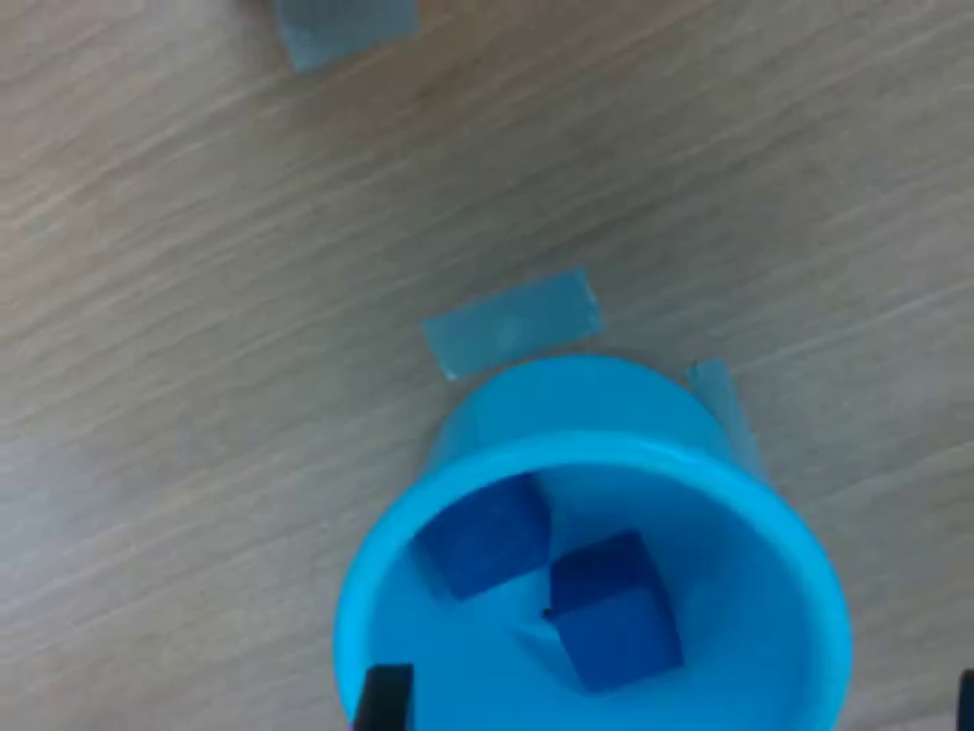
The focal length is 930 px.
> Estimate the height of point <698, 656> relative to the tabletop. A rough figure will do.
3 centimetres.
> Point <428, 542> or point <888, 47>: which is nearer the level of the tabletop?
Point <888, 47>.
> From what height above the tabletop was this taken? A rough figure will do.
23 centimetres.
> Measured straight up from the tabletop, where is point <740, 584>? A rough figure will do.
3 centimetres.
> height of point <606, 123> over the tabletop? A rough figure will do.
0 centimetres.
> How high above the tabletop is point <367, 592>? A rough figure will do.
7 centimetres.
